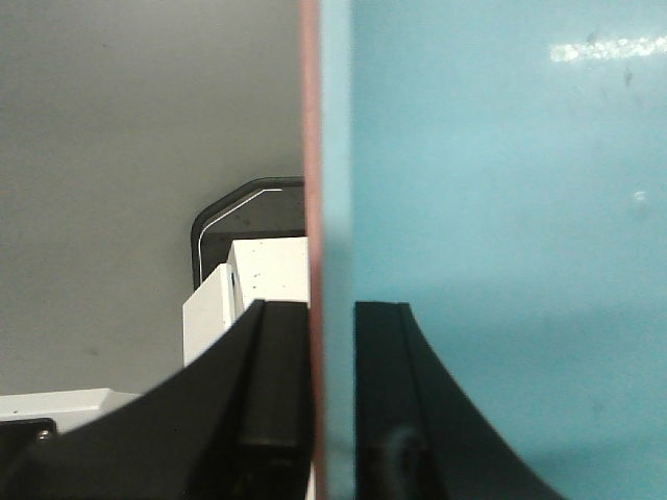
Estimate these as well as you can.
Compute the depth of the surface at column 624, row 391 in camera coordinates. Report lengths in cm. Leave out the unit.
19.6
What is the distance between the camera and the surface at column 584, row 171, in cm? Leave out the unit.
18.4
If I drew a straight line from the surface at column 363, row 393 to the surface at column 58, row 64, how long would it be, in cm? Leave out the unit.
101.9
